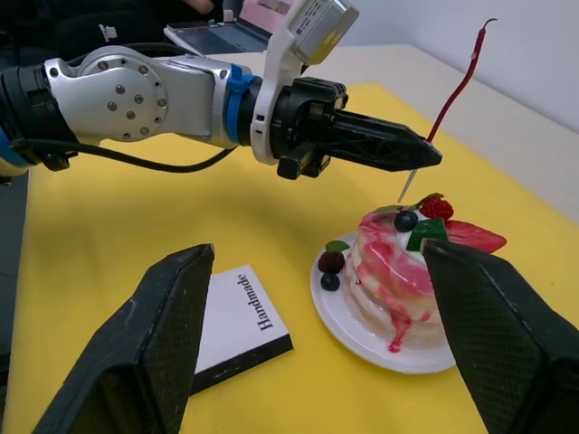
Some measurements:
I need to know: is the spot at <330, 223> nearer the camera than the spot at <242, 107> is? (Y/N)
N
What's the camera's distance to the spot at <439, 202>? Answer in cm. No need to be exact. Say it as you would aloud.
twenty-two centimetres
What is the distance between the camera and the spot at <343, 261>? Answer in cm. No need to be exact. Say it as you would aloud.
twenty-six centimetres
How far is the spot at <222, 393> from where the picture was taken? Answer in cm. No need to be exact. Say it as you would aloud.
twenty-one centimetres
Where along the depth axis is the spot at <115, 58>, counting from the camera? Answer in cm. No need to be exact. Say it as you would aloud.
twenty-two centimetres
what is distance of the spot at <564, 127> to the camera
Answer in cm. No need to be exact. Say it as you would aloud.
sixty-one centimetres
